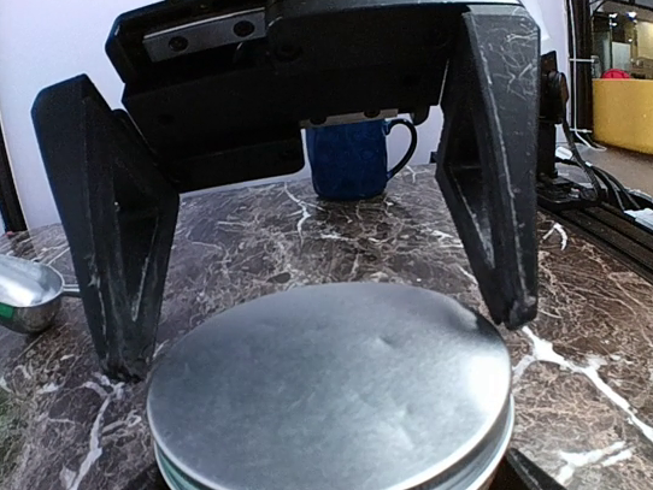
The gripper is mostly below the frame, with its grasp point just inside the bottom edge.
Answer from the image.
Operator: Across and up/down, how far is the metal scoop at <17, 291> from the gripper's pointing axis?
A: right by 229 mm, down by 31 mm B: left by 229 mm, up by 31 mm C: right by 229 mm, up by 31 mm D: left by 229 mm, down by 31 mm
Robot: D
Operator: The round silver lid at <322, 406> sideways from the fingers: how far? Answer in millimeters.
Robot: left by 4 mm
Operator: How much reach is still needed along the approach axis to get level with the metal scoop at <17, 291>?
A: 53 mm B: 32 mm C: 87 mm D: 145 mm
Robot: D
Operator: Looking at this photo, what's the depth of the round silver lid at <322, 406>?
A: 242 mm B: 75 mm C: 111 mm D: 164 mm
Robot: B
